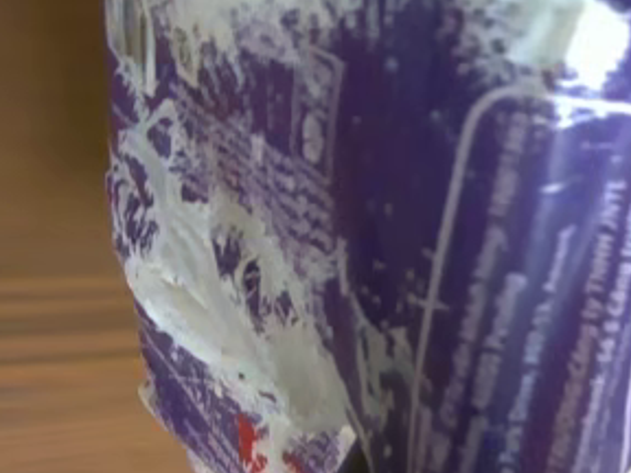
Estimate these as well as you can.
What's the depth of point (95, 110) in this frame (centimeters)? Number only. 24.1
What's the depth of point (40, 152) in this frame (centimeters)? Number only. 24.2
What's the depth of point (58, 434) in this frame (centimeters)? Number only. 25.1
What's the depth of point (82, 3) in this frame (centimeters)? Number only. 23.8
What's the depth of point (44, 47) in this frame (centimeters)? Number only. 23.8
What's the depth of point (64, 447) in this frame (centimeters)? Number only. 25.2
